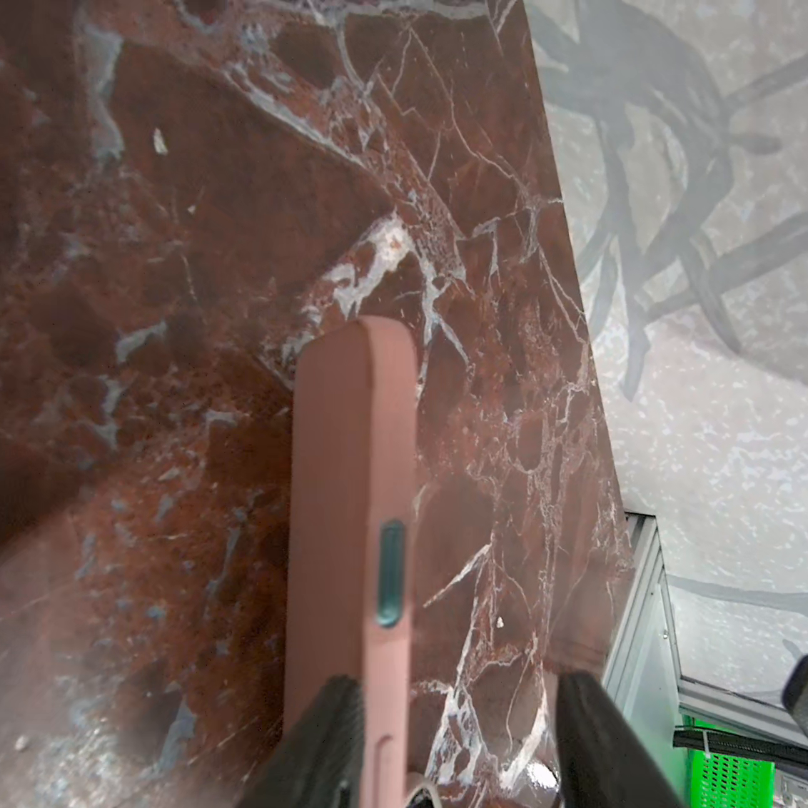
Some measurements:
Q1. Straight-line distance, gripper fingertips to the pink-cased phone at column 359, row 367?
A. 20 cm B. 12 cm C. 7 cm D. 35 cm
A1. C

